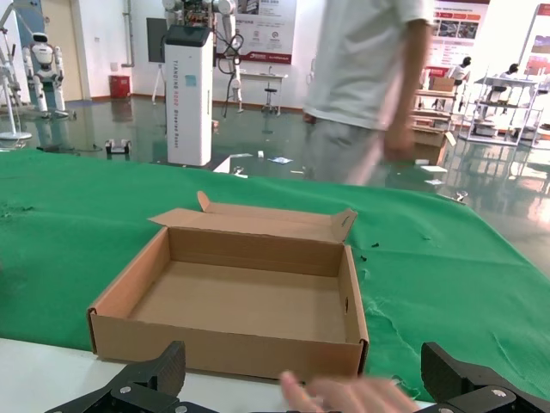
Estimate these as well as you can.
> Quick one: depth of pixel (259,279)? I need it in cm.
That's 44.2 cm.
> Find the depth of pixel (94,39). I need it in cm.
Maybe 621.9 cm.
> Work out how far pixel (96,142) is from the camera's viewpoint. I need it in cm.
Its depth is about 403.6 cm.
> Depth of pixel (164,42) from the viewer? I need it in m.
Roughly 2.365 m.
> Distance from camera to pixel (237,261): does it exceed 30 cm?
Yes.
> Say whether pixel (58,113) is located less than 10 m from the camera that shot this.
Yes.
